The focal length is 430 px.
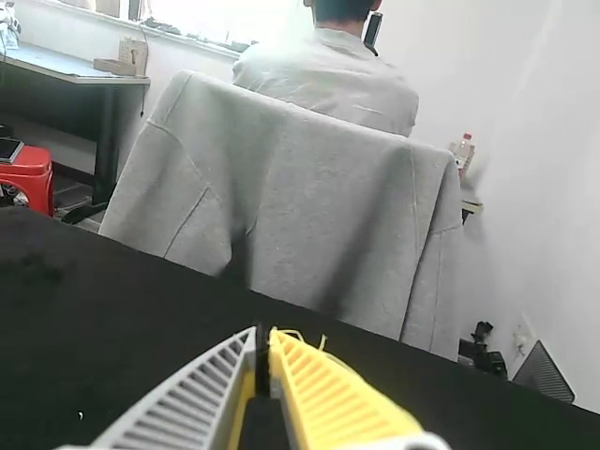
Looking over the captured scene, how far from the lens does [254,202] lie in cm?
70.9

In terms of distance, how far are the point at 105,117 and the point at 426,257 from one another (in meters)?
2.028

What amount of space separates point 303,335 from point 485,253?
1.527 metres

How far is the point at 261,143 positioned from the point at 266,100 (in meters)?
0.068

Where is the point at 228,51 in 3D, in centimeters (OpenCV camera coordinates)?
(-29.6, -82.4, 206.6)

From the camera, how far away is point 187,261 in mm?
712

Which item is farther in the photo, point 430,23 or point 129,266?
point 430,23

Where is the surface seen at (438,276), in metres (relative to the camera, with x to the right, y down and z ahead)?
(0.235, 0.086, 0.675)

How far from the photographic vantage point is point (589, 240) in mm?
1364

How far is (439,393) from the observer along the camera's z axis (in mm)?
468

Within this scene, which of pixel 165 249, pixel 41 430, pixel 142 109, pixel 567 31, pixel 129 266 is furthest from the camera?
pixel 142 109

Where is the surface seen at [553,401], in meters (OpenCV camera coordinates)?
(0.318, 0.217, 0.512)

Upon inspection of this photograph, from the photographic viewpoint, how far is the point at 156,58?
7.167 feet

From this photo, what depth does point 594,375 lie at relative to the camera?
109.5cm

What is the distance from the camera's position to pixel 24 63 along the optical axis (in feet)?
6.231

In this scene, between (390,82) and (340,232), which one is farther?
(390,82)

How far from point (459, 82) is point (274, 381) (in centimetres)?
195.6

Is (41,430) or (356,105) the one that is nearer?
(41,430)

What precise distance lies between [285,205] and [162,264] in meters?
0.219

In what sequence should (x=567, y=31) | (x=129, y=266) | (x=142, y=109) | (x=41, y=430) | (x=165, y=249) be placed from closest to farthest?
(x=41, y=430)
(x=129, y=266)
(x=165, y=249)
(x=567, y=31)
(x=142, y=109)

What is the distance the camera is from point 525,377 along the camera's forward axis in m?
1.415

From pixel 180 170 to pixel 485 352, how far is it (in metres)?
1.487

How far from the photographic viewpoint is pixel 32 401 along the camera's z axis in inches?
13.01
